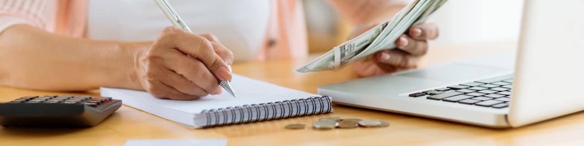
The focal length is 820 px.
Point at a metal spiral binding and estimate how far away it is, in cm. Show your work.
Location: (264, 107)
Opposite edges: (206, 118), (331, 104)
Size in the image = sqrt((331 - 206)**2 + (118 - 104)**2) = 126 px
Physical size ~ 12.0 cm
Distance from the camera = focal length * physical size / size in the image = 820 * 12.0 / 126 = 78.1 cm
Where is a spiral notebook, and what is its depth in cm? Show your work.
Location: (228, 106)
Opposite edges: (102, 95), (330, 104)
Size in the image = sqrt((330 - 102)**2 + (104 - 95)**2) = 228 px
Physical size ~ 22.9 cm
Distance from the camera = focal length * physical size / size in the image = 820 * 22.9 / 228 = 82.4 cm
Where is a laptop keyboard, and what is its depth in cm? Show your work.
Location: (474, 92)
Opposite edges: (409, 96), (510, 91)
Size in the image = sqrt((510 - 409)**2 + (96 - 91)**2) = 101 px
Physical size ~ 10.2 cm
Distance from the camera = focal length * physical size / size in the image = 820 * 10.2 / 101 = 82.8 cm
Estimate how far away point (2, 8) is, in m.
1.100
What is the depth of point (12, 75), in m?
1.088
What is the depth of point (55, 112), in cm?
74.9
